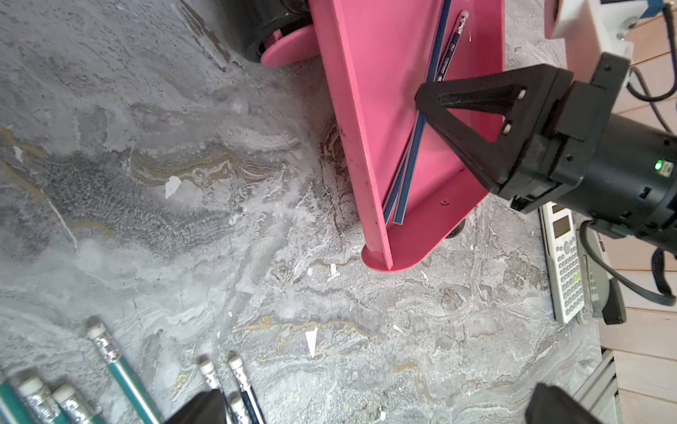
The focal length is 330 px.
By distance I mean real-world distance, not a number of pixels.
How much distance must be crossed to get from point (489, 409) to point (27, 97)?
43.7 cm

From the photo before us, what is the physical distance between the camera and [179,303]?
197 millimetres

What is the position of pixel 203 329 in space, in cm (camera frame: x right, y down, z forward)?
(-7.7, 6.4, 20.2)

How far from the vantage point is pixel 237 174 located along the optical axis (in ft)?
0.719

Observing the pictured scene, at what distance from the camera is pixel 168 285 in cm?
19.5

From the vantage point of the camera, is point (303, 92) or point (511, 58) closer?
point (303, 92)

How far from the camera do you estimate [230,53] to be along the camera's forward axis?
22.3 cm

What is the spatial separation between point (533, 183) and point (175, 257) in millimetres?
201

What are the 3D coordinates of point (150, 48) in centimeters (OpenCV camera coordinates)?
(-10.5, -8.7, 20.0)

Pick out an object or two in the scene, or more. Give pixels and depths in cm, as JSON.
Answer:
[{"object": "calculator", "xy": [566, 264], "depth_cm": 44.0}]

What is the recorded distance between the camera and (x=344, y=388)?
0.247 m

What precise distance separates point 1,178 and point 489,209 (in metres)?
0.385

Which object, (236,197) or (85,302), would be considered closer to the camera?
(85,302)

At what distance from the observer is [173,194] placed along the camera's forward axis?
0.200m

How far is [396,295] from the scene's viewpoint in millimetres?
281

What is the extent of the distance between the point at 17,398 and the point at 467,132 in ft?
0.820

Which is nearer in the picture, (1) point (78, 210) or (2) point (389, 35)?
(1) point (78, 210)

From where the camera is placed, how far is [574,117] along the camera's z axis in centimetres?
14.5
